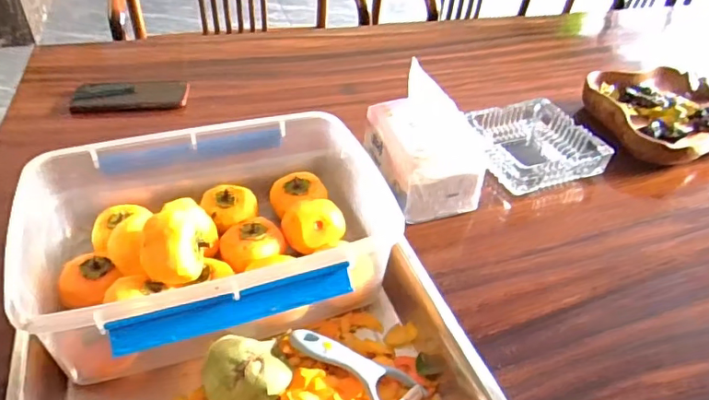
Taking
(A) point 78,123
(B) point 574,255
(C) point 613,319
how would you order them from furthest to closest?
(A) point 78,123
(B) point 574,255
(C) point 613,319

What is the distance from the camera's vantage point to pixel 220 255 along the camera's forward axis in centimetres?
51.5

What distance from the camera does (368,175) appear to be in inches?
20.00

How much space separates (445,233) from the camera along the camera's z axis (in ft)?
1.959

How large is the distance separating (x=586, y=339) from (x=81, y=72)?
0.818m

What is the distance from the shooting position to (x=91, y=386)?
0.432m

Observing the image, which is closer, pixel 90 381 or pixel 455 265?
pixel 90 381

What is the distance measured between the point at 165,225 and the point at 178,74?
516 mm

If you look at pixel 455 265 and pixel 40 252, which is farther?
pixel 455 265

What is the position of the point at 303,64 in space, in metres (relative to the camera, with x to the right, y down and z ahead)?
(-0.089, -0.235, 0.899)

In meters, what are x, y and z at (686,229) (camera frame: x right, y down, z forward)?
(0.417, 0.036, 0.648)

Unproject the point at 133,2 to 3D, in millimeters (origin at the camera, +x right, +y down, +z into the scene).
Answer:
(-646, -576, 1504)

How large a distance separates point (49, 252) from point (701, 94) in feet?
3.070

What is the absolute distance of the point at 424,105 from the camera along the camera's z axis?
605 mm

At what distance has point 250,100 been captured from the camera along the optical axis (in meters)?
0.815

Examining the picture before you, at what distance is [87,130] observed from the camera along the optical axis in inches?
28.33

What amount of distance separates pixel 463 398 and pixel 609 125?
528mm

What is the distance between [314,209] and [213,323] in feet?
0.543

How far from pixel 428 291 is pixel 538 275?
162 mm

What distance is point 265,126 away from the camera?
0.557 m

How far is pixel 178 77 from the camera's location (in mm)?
842

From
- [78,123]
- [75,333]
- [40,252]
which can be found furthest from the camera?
[78,123]

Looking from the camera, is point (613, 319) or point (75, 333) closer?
point (75, 333)
